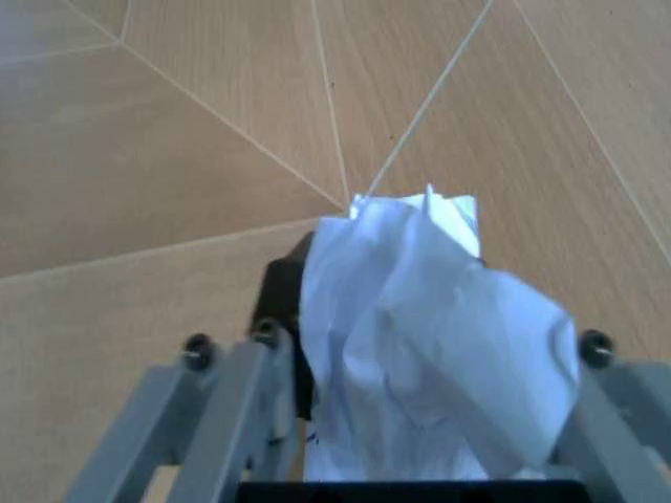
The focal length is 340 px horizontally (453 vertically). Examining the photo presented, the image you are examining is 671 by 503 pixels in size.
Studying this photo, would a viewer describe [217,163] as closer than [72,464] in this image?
No

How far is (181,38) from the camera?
0.238 m

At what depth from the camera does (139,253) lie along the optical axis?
0.170m

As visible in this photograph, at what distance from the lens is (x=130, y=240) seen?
0.568 ft

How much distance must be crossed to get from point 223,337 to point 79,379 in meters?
0.064

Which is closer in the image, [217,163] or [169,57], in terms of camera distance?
[217,163]

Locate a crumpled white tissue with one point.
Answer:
(419,345)

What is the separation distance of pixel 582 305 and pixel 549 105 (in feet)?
0.324

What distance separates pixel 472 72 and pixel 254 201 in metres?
0.149

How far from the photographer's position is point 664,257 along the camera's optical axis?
157mm

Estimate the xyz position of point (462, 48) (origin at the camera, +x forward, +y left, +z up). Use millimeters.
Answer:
(222, -87, 102)

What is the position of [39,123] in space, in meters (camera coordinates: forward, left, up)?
(0.211, 0.185, 0.062)

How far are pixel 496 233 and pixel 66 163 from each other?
0.792 ft

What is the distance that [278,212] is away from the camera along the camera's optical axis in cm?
17.6

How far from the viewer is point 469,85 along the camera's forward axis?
0.208 m

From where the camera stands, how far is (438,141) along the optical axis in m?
0.191

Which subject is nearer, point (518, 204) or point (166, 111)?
point (518, 204)

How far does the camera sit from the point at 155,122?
0.206 meters
